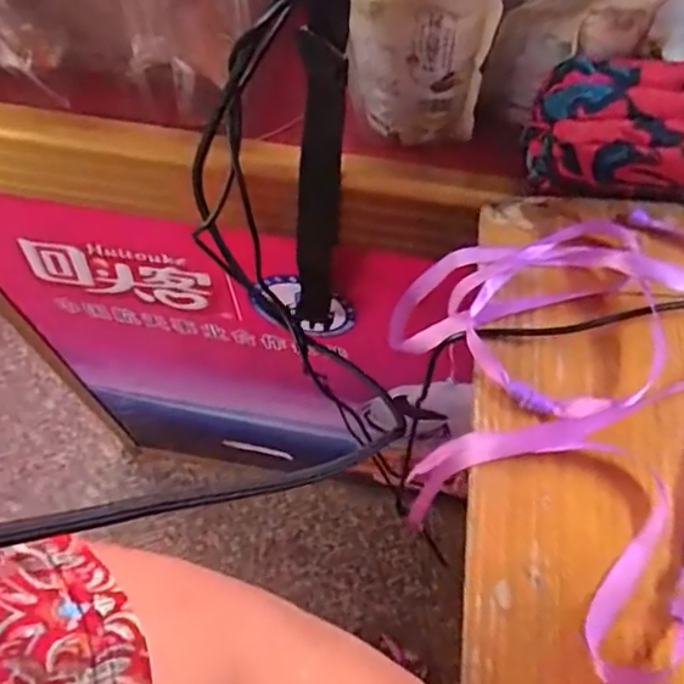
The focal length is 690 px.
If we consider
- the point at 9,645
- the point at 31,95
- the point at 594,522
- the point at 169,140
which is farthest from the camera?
the point at 31,95

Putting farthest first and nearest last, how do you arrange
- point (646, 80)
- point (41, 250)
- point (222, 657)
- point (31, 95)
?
1. point (41, 250)
2. point (31, 95)
3. point (646, 80)
4. point (222, 657)

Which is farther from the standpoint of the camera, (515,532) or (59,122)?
(59,122)

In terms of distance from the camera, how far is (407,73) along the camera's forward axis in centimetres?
38.2

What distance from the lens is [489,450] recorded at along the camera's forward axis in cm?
29.9

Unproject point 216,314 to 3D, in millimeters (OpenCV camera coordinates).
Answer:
(-110, -24, 613)

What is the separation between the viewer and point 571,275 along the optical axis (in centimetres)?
33.4

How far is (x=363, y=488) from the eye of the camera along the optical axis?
103.9cm

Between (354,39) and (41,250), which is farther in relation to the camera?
(41,250)

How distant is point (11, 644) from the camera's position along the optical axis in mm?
176

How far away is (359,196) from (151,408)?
21.54 inches

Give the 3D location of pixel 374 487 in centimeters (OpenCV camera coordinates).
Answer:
(4.9, 21.8, 104.1)

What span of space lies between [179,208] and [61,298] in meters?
0.254

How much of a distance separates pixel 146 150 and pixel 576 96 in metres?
0.248

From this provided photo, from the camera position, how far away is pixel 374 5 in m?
0.349

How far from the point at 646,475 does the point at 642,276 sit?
92 mm

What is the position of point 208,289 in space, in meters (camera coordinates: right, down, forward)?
(-0.110, -0.044, 0.582)

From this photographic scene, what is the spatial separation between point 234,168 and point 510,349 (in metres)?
0.171

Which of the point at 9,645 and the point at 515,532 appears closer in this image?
the point at 9,645

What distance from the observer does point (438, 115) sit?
0.406m

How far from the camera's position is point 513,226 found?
1.180 ft

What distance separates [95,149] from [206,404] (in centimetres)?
47.5

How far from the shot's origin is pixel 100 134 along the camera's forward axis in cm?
42.1
